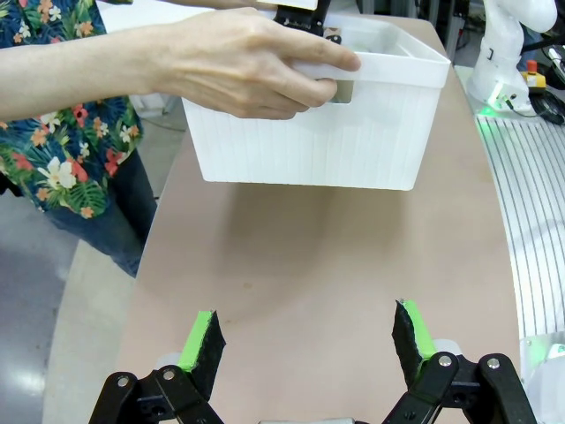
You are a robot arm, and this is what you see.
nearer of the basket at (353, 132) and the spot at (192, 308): basket at (353, 132)
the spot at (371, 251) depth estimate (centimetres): 46.0
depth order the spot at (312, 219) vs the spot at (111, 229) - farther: spot at (111, 229)
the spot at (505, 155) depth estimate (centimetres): 67.8
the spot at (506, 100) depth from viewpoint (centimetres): 72.0
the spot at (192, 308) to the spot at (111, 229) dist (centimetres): 47.4
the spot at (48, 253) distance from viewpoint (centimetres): 168.6
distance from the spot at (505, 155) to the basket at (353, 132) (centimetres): 62.0
